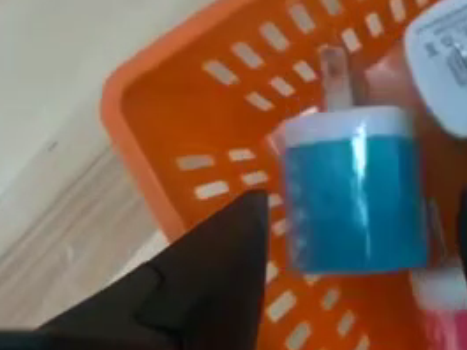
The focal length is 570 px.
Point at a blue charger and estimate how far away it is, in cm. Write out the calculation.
Position in the image: (355, 196)
Edges: (342, 54), (361, 273)
Apparent size = √((361 - 342)² + (273 - 54)²) = 220 px
Physical size ≈ 5.2 cm
Depth = focal length × physical size / apparent size = 570 × 5.2 / 220 = 13.5 cm
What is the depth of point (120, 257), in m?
0.170
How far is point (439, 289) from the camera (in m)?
0.126
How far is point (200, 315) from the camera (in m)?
0.062
